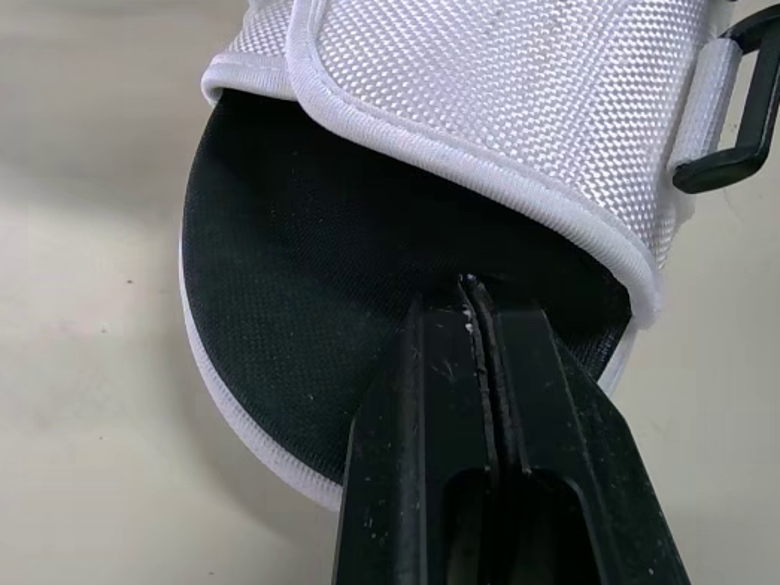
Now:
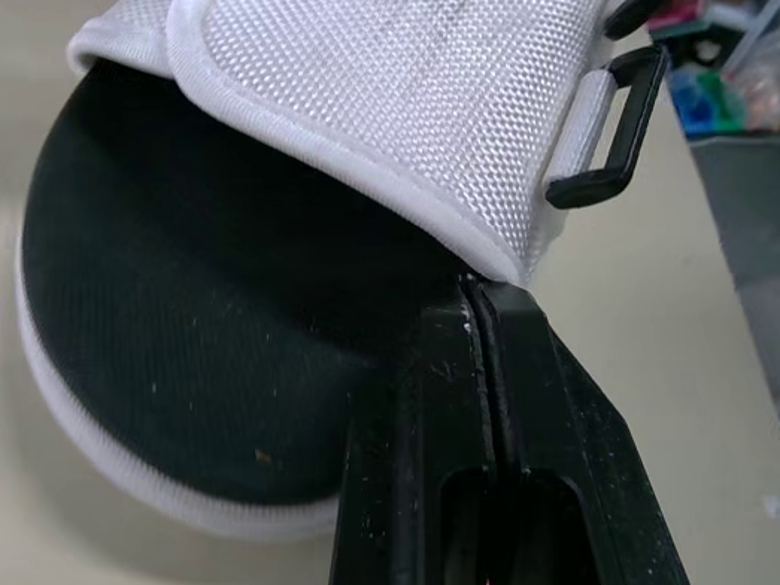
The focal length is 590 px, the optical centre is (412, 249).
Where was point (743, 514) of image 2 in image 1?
out of view
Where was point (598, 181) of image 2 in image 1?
moved
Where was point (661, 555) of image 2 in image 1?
on the gripper
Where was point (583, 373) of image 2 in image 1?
on the gripper
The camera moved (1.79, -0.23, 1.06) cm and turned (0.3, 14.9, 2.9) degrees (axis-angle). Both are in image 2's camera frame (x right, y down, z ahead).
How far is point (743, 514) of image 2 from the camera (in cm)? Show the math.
In image 1: out of view, so can't triangulate
Estimated depth ≈ 12.5 cm
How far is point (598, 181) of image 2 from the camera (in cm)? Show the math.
In image 1: it moved, so can't triangulate
Estimated depth ≈ 9.3 cm
